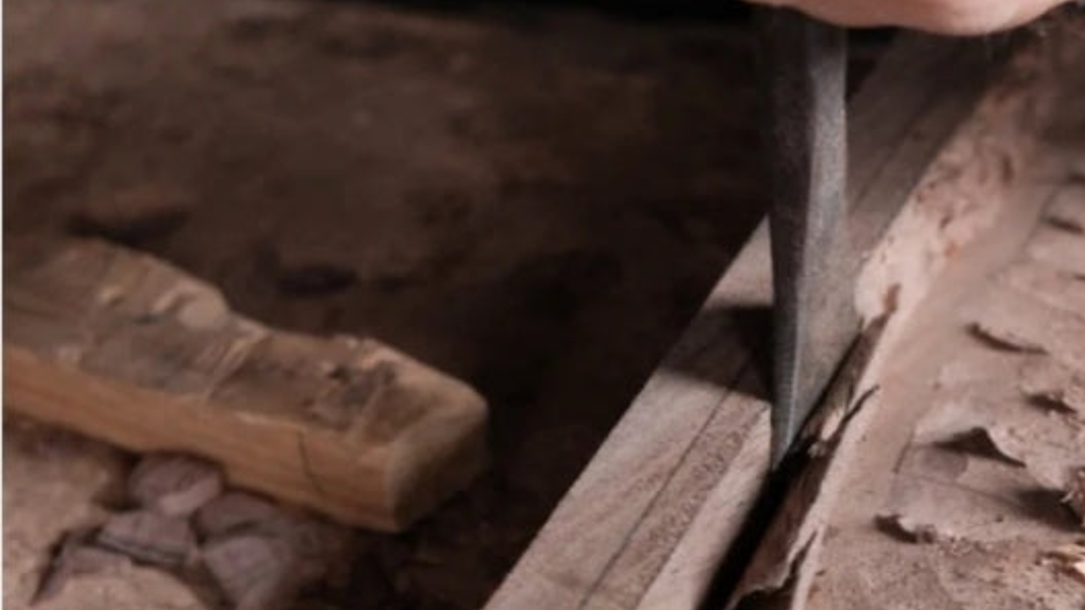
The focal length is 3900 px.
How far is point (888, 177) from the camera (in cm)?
51.7
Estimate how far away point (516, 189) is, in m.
0.59
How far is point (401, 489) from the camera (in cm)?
51.0
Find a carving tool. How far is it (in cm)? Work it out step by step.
Pixel: (804, 218)
Edges: (775, 465), (804, 17)
Apparent span = sqrt((804 - 775)^2 + (465 - 17)^2) = 449 px
Actual span ≈ 5.4 cm
Distance from the camera = focal length * actual span / apparent span = 3900 * 5.4 / 449 = 46.9 cm
